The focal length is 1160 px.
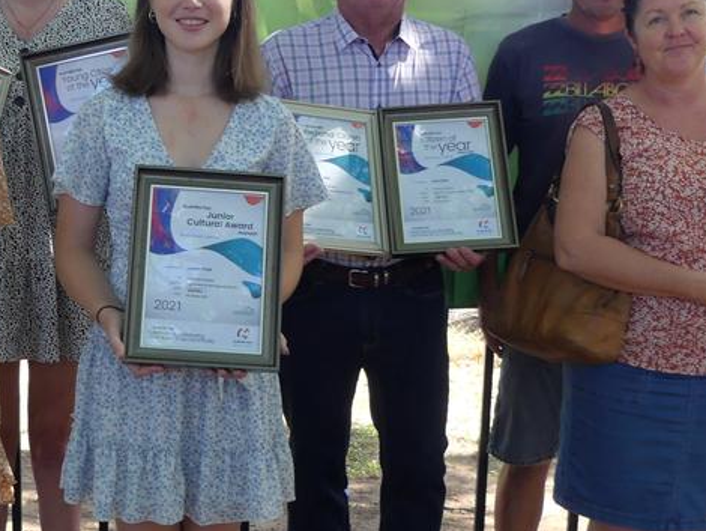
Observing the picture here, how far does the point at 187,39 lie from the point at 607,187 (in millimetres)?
1299

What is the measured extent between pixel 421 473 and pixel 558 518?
2663 mm

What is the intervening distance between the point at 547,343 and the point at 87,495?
145cm

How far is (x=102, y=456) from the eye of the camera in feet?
9.67

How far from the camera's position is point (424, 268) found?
12.3 feet

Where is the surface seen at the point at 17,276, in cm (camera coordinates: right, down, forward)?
(-105, 3, 357)

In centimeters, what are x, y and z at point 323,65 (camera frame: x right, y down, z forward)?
(-10, -63, 375)

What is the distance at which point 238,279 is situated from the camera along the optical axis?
287 cm

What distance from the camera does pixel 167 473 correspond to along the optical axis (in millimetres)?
2936

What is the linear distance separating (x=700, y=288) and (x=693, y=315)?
129 mm

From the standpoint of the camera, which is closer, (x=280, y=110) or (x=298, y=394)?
(x=280, y=110)

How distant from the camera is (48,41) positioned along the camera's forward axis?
3.58 metres

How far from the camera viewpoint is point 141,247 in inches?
111

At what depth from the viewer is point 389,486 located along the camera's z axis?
3858 millimetres

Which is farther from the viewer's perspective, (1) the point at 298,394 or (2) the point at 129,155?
(1) the point at 298,394

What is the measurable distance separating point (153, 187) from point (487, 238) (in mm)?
1203

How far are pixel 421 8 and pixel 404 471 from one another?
1.69 meters

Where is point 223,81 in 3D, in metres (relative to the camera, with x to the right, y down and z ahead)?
(-0.35, -0.48, 3.10)

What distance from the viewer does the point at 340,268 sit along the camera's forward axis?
368cm

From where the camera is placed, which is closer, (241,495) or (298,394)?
(241,495)

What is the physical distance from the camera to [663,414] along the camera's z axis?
3.52m
